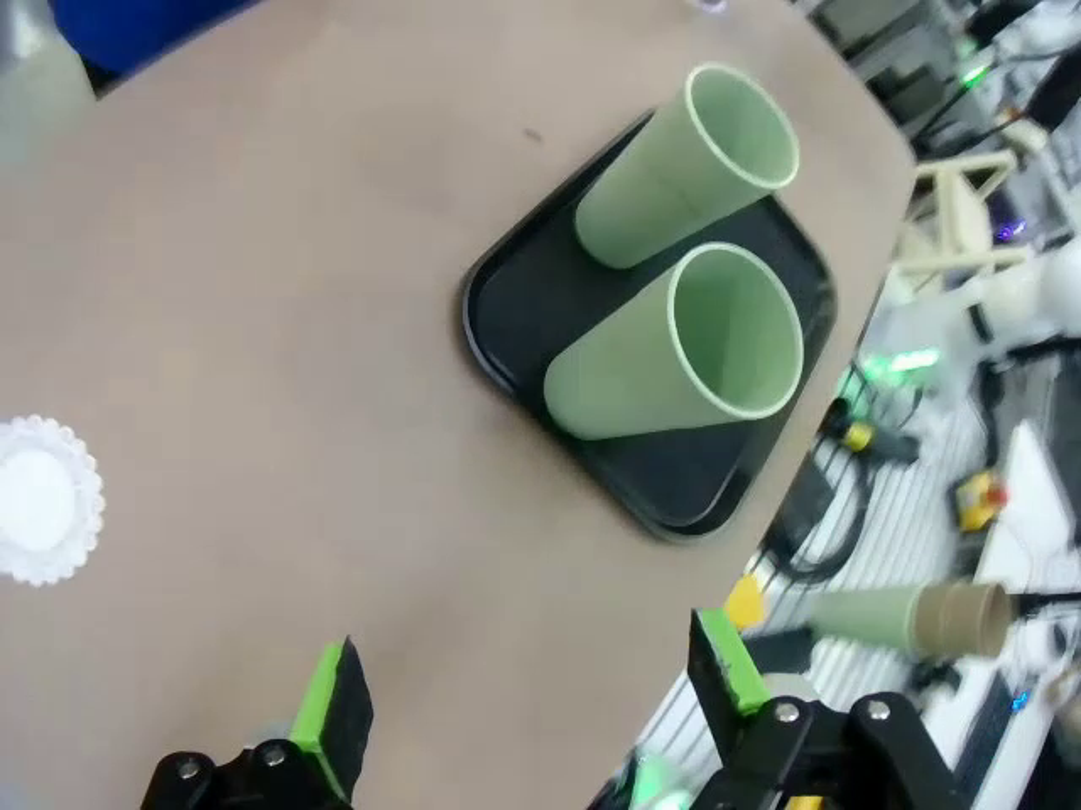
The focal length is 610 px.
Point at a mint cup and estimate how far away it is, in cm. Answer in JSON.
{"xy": [703, 350], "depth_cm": 33.3}
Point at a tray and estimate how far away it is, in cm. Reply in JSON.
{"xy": [534, 294], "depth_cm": 39.7}
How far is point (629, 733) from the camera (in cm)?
38.4
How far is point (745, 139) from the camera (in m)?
0.33
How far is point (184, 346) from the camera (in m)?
0.30
